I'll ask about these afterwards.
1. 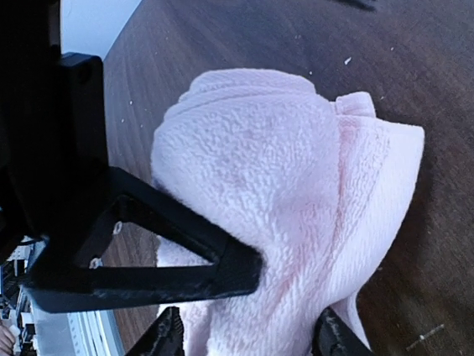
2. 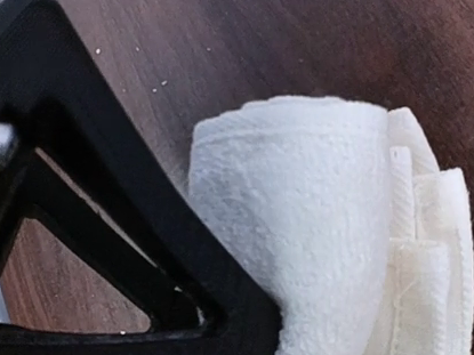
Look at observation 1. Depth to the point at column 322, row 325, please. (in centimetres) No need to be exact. 8 cm
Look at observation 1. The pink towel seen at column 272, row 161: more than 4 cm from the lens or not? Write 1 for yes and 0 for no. 1
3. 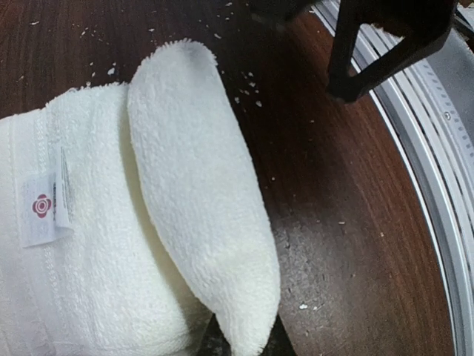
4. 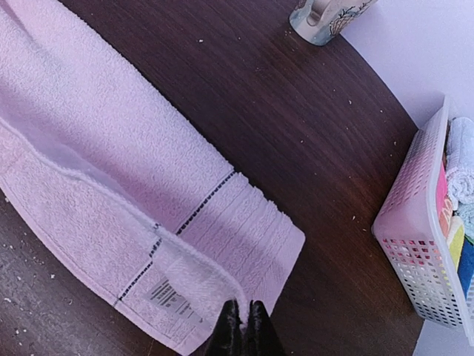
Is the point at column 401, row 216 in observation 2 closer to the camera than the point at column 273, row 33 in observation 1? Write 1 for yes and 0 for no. 1
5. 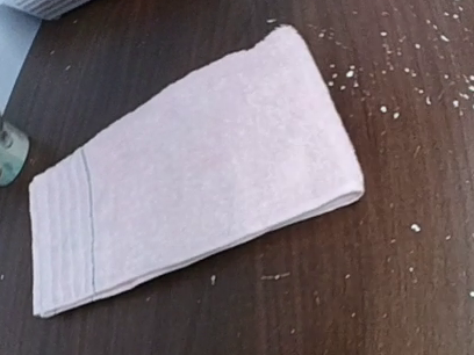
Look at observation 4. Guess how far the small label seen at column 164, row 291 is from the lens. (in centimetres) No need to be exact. 16 cm
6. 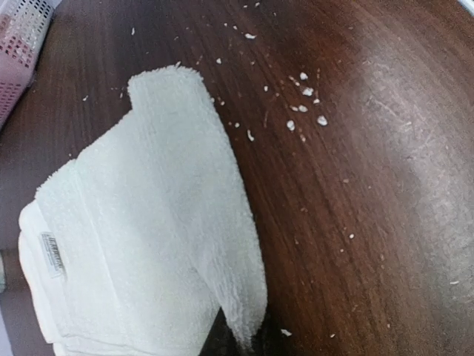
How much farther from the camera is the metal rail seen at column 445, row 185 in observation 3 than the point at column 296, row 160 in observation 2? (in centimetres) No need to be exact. 11 cm
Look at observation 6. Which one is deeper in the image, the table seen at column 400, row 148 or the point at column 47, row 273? the point at column 47, row 273
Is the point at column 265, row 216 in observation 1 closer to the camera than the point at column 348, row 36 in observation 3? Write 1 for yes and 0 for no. 1
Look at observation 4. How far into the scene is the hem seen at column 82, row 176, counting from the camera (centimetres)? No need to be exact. 16 cm
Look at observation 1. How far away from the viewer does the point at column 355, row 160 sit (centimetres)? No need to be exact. 10 cm
